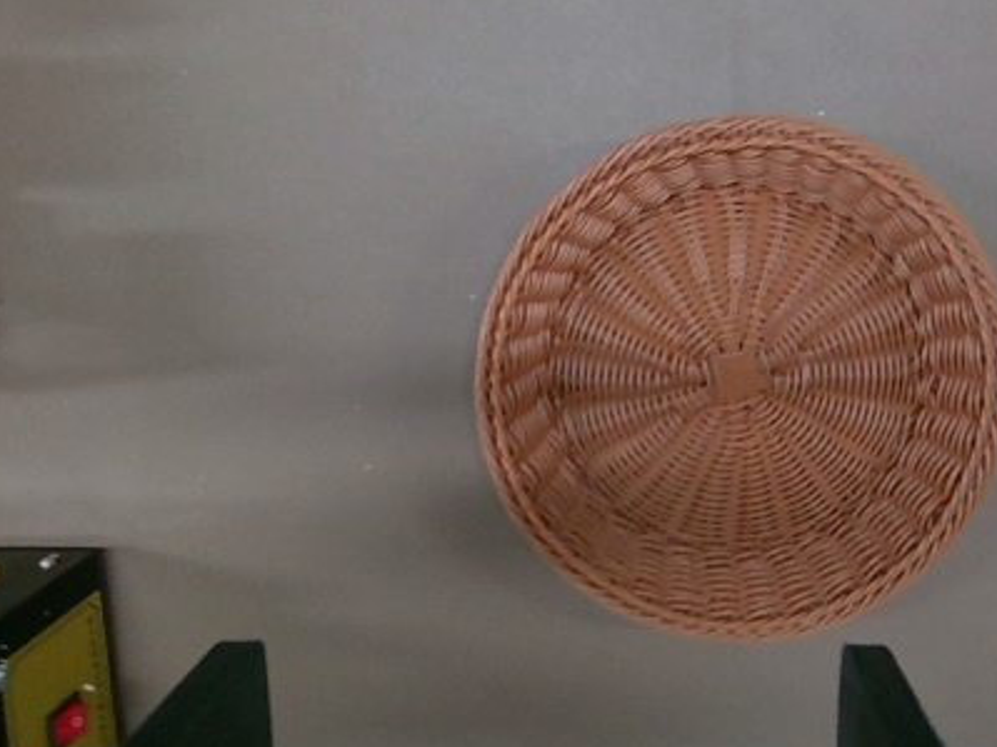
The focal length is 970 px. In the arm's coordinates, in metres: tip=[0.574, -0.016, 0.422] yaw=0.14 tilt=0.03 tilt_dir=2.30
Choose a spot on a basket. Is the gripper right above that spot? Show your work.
Basket: pixel (743, 375)
Going straight down, the gripper lands at: (621, 339)
Offset right in the picture: about 0.072 m
Offset up in the picture: about -0.022 m
Picture right, in the arm's axes = (cos(yaw), sin(yaw)) = (cos(0.14), sin(0.14)) = (0.990, 0.140)
Picture up, in the arm's axes = (-sin(yaw), cos(yaw)) = (-0.140, 0.990)
Move = offset right * picture right + offset up * picture up = 0.072 * (0.990, 0.140) + (-0.022) * (-0.140, 0.990) = (0.074, -0.012) m
New position = tip + move = (0.574, -0.016) + (0.074, -0.012) = (0.648, -0.028) m
Distance to move = sqrt(0.074^2 + (-0.012)^2) = 0.075 m
Lined up (within 0.02 m)? 0.075 >= 0.02, so no
